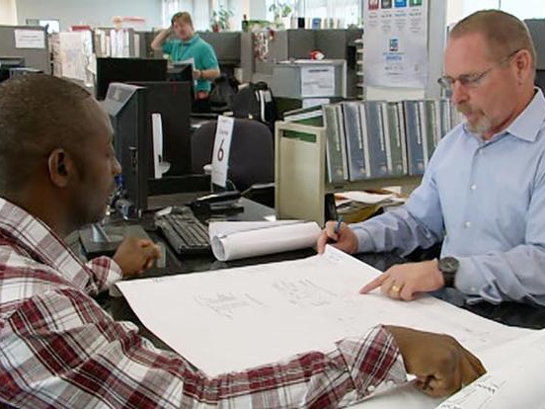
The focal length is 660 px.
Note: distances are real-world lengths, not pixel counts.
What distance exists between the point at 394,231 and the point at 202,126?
5.40ft

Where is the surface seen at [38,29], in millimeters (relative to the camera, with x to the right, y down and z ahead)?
(-1780, -1331, 5031)

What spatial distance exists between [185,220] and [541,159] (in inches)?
34.1

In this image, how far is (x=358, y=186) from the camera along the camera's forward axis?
193 centimetres

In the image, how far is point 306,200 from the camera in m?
1.83

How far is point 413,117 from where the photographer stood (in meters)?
2.01

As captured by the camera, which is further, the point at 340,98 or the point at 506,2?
the point at 506,2

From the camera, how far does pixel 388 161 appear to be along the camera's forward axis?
1.97m

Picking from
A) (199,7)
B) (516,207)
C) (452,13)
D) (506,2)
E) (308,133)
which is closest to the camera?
(516,207)

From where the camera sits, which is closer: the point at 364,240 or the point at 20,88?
the point at 20,88

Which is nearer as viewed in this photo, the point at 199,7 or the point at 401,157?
the point at 401,157

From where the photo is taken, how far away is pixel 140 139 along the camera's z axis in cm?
186

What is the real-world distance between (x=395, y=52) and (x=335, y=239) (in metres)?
1.77

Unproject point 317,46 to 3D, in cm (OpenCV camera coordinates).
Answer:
(37, -128, 540)

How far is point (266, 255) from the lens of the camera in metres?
1.45

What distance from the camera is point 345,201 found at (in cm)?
211

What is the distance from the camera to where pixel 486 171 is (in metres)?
1.50

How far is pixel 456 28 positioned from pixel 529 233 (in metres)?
0.49

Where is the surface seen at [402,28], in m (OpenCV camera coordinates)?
(0.57, -0.77, 2.92)

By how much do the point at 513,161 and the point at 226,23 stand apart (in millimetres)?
10185

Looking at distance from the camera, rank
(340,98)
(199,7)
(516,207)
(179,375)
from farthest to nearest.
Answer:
1. (199,7)
2. (340,98)
3. (516,207)
4. (179,375)

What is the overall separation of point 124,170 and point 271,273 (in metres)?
0.80

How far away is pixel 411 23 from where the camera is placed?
2867 millimetres
